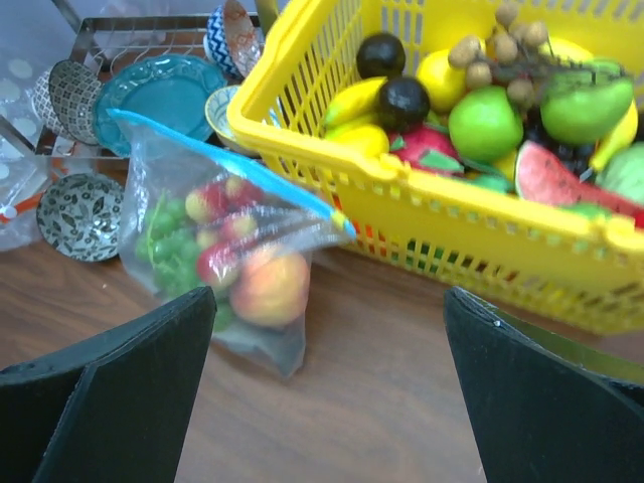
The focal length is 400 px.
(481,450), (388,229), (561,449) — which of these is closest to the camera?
(561,449)

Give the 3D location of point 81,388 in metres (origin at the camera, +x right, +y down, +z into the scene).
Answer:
(-0.045, 0.026, 0.071)

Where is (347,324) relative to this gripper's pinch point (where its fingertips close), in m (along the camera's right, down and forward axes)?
(0.023, 0.076, 0.334)

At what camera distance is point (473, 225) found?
0.329 metres

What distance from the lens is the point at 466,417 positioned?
0.426 metres

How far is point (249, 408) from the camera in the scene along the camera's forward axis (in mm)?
450

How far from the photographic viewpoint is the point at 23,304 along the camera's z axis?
0.532 m

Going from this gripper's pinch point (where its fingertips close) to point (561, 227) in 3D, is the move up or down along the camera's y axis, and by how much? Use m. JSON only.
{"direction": "up", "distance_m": 0.031}

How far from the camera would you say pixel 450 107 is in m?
0.489

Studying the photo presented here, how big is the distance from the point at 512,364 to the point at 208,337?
101 millimetres

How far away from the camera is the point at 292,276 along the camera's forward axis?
0.360 m

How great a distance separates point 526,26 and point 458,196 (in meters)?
0.252

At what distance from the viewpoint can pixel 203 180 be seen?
0.355 meters

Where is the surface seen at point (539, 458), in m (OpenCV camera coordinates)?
(0.044, 0.044, 0.081)

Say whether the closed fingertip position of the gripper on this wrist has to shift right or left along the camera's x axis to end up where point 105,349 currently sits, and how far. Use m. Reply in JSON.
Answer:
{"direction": "left", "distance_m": 0.048}

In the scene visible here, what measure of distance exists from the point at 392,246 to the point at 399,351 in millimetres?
125

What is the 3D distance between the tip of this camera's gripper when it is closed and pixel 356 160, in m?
0.163

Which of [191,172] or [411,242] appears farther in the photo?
[411,242]

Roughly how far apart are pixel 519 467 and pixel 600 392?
38 mm

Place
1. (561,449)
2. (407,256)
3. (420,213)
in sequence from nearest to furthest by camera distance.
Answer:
(561,449), (420,213), (407,256)

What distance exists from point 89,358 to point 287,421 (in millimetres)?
398

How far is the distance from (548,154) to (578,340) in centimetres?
21.7

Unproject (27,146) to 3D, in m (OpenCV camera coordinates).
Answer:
(-0.423, -0.142, 0.546)

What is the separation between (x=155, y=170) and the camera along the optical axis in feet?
1.229

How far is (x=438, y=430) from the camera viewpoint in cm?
42.2

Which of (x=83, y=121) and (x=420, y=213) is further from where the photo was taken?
(x=83, y=121)
